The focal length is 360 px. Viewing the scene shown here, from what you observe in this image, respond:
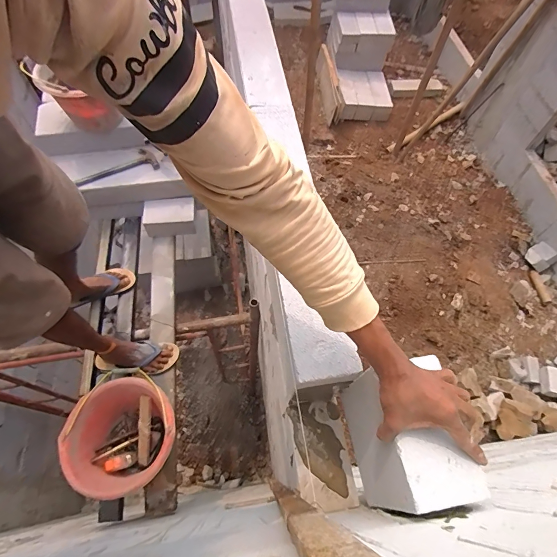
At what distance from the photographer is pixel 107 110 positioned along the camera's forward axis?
1386 mm

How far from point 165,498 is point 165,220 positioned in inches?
40.40

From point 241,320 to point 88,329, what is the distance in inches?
22.71

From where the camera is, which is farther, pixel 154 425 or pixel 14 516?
pixel 14 516

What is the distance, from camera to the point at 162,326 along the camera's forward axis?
140.3cm

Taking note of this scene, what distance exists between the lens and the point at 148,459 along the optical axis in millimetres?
1102

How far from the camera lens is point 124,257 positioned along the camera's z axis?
1.464m

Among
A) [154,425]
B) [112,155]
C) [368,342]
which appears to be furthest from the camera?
[112,155]

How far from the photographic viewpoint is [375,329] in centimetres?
41.3

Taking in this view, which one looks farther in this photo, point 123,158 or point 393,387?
point 123,158

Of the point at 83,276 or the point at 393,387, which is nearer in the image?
the point at 393,387

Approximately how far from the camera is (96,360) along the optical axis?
127.0 cm

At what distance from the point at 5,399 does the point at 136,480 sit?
4.284 feet

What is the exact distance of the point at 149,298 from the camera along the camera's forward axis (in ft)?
4.691

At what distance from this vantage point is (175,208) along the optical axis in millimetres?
1534

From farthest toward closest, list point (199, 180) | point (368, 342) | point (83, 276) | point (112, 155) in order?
point (112, 155), point (83, 276), point (368, 342), point (199, 180)

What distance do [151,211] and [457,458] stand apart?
55.73 inches

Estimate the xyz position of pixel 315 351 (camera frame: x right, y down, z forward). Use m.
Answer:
(0.055, 0.110, 0.540)

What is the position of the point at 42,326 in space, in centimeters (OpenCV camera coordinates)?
(-52.0, 10.6, 78.7)

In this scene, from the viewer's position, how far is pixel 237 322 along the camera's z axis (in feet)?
4.795

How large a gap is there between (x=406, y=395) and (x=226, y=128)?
356 mm

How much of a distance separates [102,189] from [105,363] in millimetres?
719

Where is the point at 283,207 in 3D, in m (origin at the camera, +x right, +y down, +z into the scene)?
(0.005, -0.071, 0.358)
